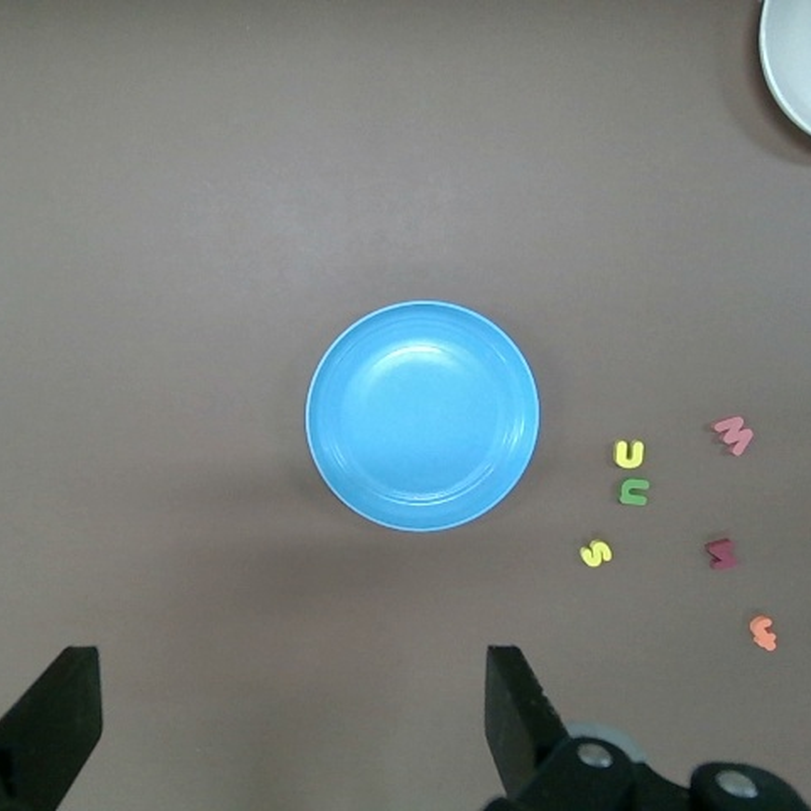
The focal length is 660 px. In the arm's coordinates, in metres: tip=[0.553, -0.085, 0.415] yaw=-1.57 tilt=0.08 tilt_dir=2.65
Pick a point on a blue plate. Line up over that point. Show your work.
Blue plate: at (423, 392)
Where the gripper would land: (342, 409)
Offset right in the image ≈ 0.070 m
Offset up in the image ≈ 0.012 m
Image right, in the arm's axes = (cos(yaw), sin(yaw)) = (cos(-1.57), sin(-1.57)) = (0.001, -1.000)
Image up, in the arm's axes = (-sin(yaw), cos(yaw)) = (1.000, 0.001)
Move = offset right × image right + offset up × image up = 0.070 × (0.001, -1.000) + 0.012 × (1.000, 0.001) = (0.012, -0.070) m
New position = tip + move = (0.553, -0.085) + (0.012, -0.070) = (0.565, -0.155) m
Distance to move = √(0.012² + (-0.070)²) = 0.071 m
Already lined up (within 0.02 m)? 0.071 ≥ 0.02, so no
